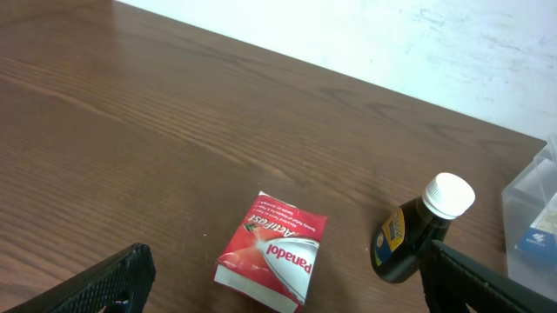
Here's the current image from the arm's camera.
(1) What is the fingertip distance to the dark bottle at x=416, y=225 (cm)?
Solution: 16.9 cm
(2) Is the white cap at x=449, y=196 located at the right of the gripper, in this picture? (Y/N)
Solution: Y
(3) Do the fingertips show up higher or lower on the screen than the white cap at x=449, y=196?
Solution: lower
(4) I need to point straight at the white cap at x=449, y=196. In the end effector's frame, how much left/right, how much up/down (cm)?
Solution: 12.2 cm to the right, 4.3 cm down
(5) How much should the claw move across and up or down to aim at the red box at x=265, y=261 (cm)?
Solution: 1.1 cm to the left, 9.6 cm down
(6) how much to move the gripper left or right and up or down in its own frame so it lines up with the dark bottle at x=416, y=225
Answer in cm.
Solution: 10.8 cm to the right, 7.5 cm down
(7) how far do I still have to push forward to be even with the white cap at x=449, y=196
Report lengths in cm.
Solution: 9.9 cm
